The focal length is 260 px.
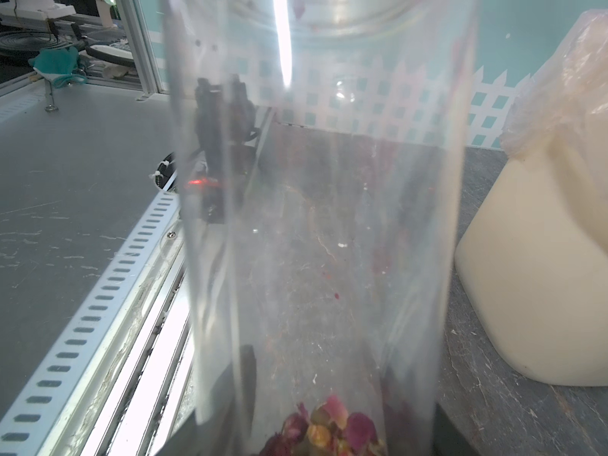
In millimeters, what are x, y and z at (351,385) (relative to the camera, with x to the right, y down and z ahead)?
(48, 145, 255)

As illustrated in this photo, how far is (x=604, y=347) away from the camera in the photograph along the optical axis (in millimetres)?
185

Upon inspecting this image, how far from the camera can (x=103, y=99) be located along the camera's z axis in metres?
0.594

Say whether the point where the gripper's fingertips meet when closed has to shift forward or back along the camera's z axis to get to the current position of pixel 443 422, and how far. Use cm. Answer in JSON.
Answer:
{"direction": "back", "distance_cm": 3.8}

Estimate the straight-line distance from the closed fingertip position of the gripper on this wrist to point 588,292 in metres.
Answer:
0.224

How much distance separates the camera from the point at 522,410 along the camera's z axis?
9.44 inches

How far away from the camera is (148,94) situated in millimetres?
633

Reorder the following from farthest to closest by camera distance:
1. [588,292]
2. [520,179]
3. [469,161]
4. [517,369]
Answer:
[469,161]
[517,369]
[520,179]
[588,292]

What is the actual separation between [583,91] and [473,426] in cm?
26.9

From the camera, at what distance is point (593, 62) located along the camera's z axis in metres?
0.160

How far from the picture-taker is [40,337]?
0.259 metres

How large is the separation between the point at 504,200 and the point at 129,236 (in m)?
0.447

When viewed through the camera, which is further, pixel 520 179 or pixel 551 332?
pixel 520 179

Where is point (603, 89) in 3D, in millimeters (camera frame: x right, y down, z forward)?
(190, -81, 147)

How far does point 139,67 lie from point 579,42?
0.762m

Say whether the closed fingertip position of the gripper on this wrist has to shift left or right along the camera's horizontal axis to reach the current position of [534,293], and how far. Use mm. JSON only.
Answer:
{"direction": "right", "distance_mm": 205}

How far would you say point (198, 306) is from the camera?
11.66 inches

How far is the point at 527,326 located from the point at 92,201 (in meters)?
0.549

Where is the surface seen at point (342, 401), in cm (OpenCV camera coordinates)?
(1.1, 4.6, 7.3)

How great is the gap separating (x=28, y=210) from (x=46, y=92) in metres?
0.392

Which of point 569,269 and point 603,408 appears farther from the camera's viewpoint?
point 603,408

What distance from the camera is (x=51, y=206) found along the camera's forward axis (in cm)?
36.8

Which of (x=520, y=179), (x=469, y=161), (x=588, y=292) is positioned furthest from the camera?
(x=469, y=161)

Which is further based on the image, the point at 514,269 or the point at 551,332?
the point at 514,269

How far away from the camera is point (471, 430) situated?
227 mm

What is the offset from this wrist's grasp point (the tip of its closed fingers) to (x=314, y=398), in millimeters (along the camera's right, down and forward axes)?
(3, 90, 130)

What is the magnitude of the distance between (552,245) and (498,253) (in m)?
0.062
